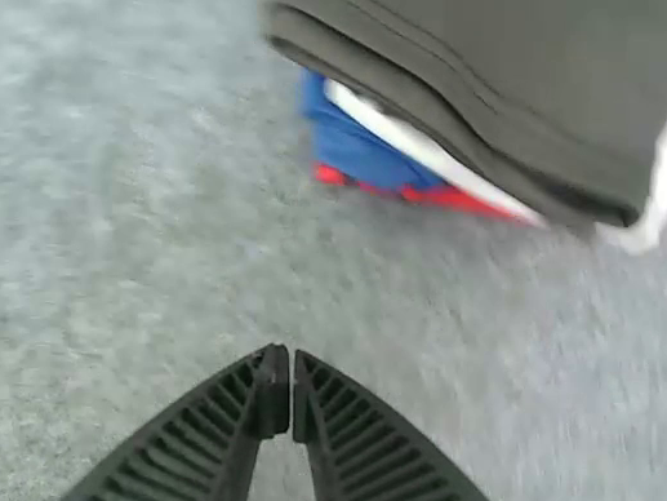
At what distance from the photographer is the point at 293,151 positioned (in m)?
0.265

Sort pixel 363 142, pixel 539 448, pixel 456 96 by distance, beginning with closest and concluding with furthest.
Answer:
pixel 456 96, pixel 363 142, pixel 539 448

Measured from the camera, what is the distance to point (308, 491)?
10.09 inches

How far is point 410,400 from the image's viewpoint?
26.7 centimetres

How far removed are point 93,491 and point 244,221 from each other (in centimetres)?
18.2

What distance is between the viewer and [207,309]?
0.834ft

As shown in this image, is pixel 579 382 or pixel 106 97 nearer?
pixel 106 97

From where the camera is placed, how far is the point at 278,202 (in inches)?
10.34

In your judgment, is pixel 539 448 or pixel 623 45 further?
pixel 539 448

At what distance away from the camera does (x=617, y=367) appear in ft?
0.939

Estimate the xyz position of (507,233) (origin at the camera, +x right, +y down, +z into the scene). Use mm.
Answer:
(84, -8, 281)

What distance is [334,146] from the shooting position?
0.250 m

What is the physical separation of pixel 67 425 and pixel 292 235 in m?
0.124

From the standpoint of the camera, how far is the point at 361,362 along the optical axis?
0.265 meters

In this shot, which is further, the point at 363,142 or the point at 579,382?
the point at 579,382

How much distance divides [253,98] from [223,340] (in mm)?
109

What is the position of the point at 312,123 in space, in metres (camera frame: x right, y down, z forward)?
(-0.009, -0.058, 0.267)

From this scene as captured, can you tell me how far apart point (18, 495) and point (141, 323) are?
0.279ft

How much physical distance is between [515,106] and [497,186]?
2.9 cm

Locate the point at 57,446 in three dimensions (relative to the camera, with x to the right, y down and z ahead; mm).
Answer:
(-115, 82, 241)

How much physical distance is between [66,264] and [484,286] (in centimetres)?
18.8

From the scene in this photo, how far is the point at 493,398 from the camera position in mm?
274

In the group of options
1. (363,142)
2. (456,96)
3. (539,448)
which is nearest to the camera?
(456,96)
